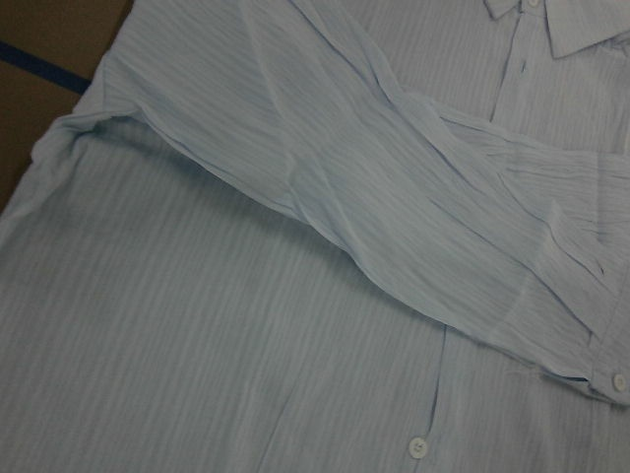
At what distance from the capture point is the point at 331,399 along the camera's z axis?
0.924 feet

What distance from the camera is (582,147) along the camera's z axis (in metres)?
0.389

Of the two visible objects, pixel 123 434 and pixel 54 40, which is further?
pixel 54 40

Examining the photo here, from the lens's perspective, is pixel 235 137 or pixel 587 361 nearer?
pixel 235 137

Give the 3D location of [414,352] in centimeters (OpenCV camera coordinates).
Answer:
(6.6, 7.5, 30.6)

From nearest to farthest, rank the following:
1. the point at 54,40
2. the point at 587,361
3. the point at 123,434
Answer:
1. the point at 123,434
2. the point at 54,40
3. the point at 587,361

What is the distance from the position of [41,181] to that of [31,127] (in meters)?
0.033

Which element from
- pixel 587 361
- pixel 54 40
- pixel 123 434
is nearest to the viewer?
pixel 123 434

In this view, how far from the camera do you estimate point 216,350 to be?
26.5cm

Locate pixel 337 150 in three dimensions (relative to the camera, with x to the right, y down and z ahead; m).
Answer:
(0.015, -0.061, 0.312)

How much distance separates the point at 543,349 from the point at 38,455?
1.080ft

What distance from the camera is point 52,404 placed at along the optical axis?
0.235 meters

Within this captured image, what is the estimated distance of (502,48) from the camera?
1.245ft

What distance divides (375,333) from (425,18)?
0.247 m

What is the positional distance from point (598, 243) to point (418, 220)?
0.168 meters

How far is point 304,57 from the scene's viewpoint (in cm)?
31.9

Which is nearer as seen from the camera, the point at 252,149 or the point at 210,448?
the point at 210,448

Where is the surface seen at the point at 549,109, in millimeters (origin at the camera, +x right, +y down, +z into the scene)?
(197, -109, 385)

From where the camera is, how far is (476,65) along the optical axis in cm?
36.8

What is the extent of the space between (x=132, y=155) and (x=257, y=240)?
8.9 centimetres

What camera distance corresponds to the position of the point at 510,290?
0.338m

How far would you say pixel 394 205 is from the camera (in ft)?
1.044

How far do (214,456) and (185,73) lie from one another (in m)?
0.230
